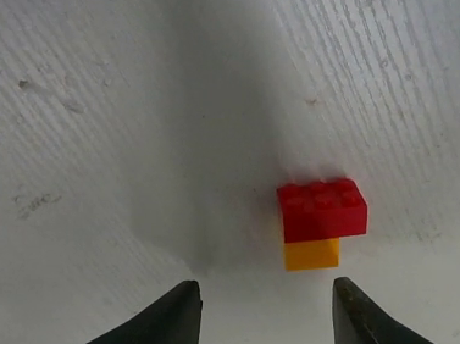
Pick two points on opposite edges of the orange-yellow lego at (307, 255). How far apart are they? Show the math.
True size ≈ 1.6 cm
Endpoints: (283, 258), (338, 252)
Size in pixels = √((338 - 283)² + (258 - 252)²) = 55 px
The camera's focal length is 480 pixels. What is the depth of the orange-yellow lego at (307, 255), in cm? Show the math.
Distance from the camera = focal length × true size / size in pixels = 480 × 1.6 / 55 = 14.0 cm
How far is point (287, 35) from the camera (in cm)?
12.1
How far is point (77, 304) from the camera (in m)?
0.159
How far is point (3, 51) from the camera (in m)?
0.115
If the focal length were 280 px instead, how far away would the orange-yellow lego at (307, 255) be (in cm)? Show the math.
Distance from the camera = focal length × true size / size in pixels = 280 × 1.6 / 55 = 8.1 cm
